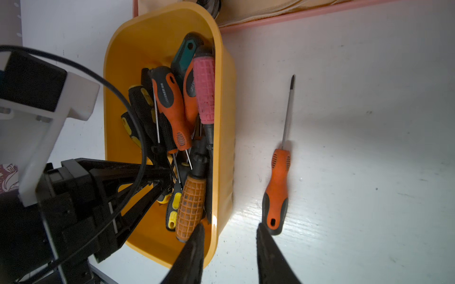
> Hey, are your fingertips off to the right of the orange screwdriver @ 274,200?
no
> If the orange screwdriver @ 274,200 stays put, which way does the orange-and-black screwdriver @ 166,90 go to reach it, right or left?
right
> For a robot that picked up the yellow storage box @ 146,42, which way would it carry it to reach the orange screwdriver @ 274,200, left or right in the frame?
right
